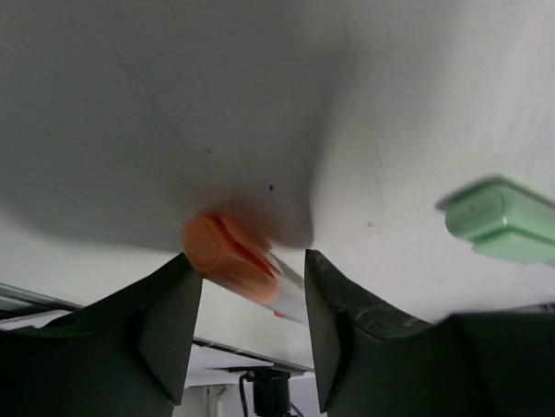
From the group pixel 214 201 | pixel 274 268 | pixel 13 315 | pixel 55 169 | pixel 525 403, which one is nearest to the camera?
pixel 525 403

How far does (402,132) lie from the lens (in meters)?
0.091

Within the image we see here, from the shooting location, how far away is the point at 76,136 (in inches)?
3.28

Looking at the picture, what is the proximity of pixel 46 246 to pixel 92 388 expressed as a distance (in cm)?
9.7

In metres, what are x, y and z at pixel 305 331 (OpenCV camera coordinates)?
(0.025, 0.112, 0.326)

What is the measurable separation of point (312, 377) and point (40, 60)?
3.004 ft

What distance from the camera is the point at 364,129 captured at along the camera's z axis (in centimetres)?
8.9

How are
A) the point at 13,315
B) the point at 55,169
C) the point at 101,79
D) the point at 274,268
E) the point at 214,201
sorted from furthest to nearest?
the point at 13,315, the point at 274,268, the point at 214,201, the point at 55,169, the point at 101,79

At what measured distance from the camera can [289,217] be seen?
0.418ft

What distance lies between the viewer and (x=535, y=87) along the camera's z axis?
3.19 inches

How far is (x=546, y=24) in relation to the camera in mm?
68

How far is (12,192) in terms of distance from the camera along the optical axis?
101 millimetres

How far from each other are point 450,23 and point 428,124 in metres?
0.027

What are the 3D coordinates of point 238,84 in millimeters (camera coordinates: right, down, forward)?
(-8, -25, 74)

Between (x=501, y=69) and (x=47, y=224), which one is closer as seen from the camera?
(x=501, y=69)

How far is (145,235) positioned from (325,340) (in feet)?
0.252

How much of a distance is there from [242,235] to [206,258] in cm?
1.6

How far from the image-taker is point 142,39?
63mm

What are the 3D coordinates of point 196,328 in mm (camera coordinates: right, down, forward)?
(-64, 96, 283)

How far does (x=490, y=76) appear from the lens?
0.077 metres

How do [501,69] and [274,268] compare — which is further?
[274,268]

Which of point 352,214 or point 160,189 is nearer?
point 160,189
